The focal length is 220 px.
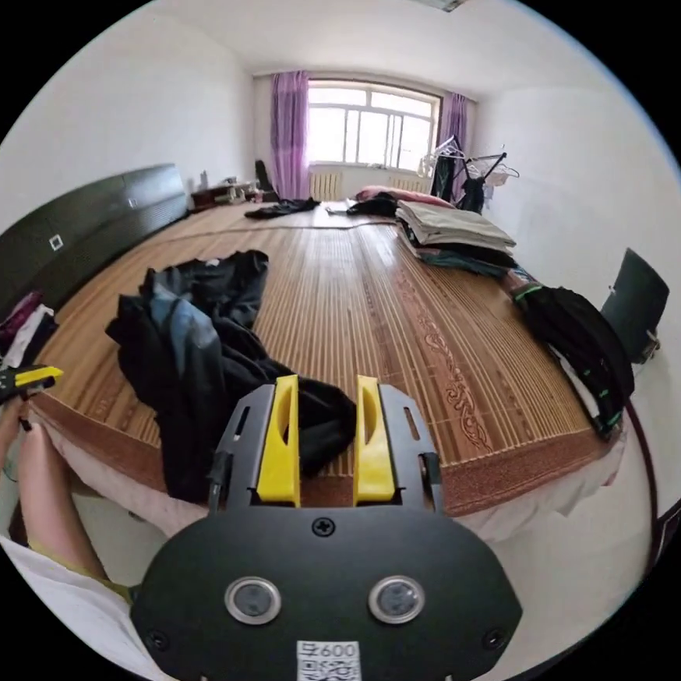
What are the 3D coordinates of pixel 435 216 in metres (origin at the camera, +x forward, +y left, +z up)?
(0.631, -0.319, 0.414)

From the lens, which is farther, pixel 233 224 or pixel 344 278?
pixel 233 224

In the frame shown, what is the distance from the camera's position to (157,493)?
174mm

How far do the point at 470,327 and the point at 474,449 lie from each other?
0.823ft

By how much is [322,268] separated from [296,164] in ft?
12.15

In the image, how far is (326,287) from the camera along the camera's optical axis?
530 millimetres

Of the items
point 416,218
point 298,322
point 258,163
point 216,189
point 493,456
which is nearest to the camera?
point 493,456

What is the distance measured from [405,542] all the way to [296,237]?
0.92 m

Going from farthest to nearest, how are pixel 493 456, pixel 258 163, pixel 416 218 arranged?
1. pixel 258 163
2. pixel 416 218
3. pixel 493 456

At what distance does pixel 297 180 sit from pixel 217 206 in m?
2.16

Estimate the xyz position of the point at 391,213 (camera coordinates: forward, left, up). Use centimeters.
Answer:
(100.9, -26.8, 64.8)

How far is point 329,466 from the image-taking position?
0.21m

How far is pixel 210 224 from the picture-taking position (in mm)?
1047

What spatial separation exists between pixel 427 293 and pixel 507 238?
47.0cm

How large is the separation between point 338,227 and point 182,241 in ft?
2.55

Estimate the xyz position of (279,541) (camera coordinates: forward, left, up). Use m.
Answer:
(0.034, 0.013, -0.044)

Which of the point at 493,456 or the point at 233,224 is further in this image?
the point at 233,224

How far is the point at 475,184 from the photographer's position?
73.76 inches

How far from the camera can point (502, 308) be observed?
1.554ft

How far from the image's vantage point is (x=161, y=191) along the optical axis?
118.8 centimetres

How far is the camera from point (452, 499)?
0.18 m

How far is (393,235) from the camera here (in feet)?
2.63

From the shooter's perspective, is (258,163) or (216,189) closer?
(216,189)
